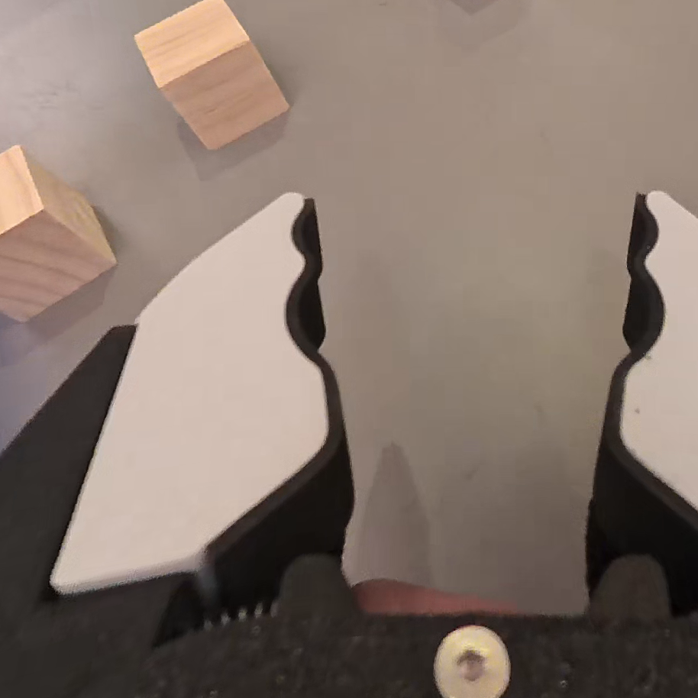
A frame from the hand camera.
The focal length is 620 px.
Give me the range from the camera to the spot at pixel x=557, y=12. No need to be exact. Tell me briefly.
24 centimeters.
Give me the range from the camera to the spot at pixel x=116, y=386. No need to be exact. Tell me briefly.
9 centimeters.
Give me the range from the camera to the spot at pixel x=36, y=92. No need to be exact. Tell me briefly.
32 centimeters.
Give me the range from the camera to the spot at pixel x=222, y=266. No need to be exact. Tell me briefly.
11 centimeters.
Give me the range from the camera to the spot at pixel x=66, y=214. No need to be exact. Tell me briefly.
24 centimeters.
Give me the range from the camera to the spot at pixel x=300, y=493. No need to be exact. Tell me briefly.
7 centimeters.
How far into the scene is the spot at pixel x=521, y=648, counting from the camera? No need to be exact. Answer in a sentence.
Its depth is about 5 centimeters.
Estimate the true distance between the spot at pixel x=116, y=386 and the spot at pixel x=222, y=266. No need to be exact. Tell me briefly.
About 3 centimeters, straight-line.
